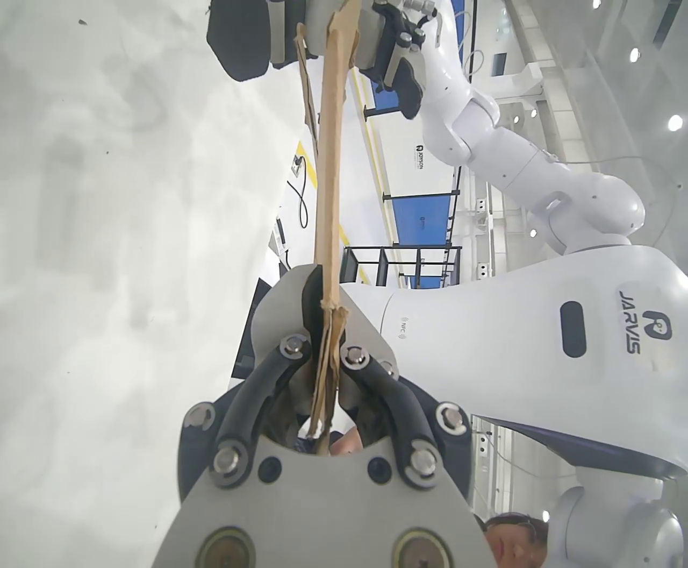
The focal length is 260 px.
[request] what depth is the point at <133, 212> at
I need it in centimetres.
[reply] 24.2 cm
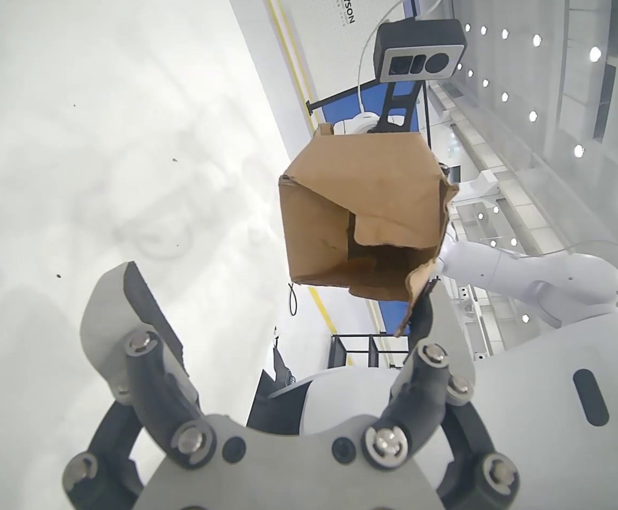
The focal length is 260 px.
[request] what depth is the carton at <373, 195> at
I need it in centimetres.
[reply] 13.1 cm
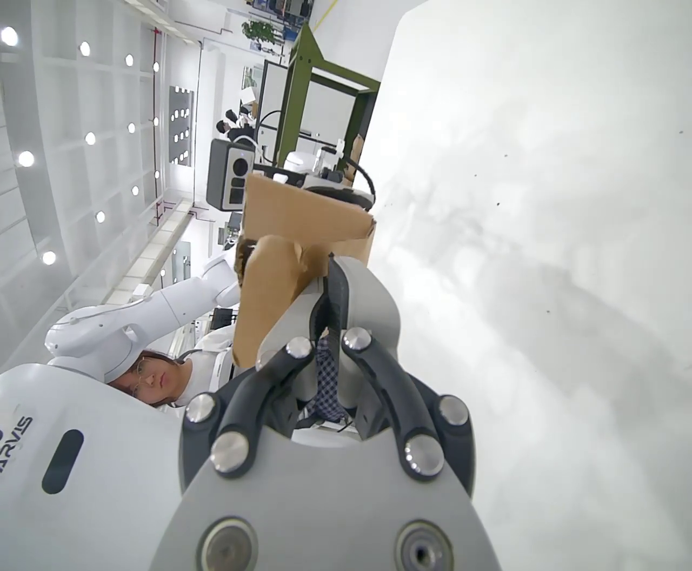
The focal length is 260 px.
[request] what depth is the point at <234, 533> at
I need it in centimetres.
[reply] 4.3 cm
